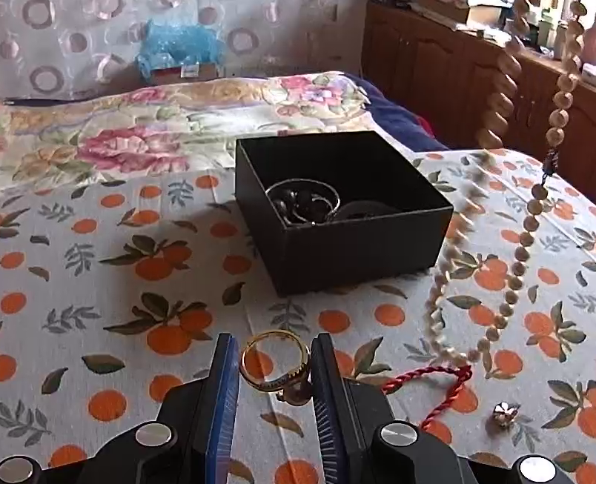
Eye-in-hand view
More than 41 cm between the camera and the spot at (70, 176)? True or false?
True

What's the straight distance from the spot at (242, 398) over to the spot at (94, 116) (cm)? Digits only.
120.7

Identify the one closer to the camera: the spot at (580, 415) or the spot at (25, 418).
spot at (25, 418)

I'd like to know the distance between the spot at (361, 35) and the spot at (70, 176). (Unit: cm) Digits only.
181.5

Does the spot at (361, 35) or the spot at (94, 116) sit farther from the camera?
spot at (361, 35)

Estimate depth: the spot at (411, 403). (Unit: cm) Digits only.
24.4

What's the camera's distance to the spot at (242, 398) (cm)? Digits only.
23.8

